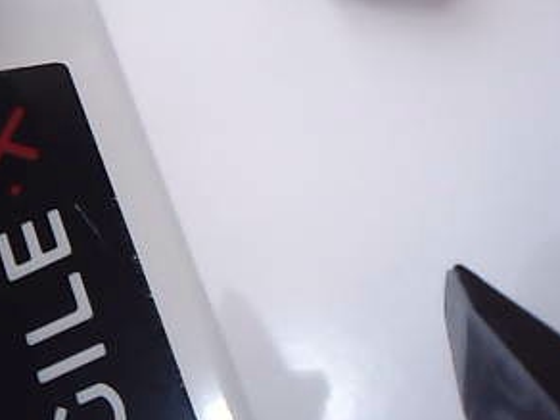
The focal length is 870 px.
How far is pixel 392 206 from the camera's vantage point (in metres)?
0.227

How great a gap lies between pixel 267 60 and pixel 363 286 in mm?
67

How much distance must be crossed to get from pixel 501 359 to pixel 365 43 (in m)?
0.152

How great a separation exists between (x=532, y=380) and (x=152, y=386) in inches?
6.80

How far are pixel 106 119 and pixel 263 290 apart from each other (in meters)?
0.070

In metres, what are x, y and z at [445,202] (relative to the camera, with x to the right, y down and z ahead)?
(0.042, -0.002, 0.223)

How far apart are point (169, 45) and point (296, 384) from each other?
0.328ft

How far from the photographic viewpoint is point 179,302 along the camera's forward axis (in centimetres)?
24.1

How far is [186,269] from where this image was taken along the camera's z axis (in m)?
0.242

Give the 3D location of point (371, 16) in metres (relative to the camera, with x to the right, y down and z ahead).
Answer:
(0.024, -0.052, 0.231)

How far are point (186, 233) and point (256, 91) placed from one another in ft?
0.143

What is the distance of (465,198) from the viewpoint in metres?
0.222

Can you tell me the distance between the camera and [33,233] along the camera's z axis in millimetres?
259

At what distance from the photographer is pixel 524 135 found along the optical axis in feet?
0.722

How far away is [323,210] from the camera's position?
0.231 m

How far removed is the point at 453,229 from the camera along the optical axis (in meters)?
0.222

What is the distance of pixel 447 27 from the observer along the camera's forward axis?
22.6 centimetres

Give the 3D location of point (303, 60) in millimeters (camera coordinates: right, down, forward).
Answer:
(7, -41, 235)
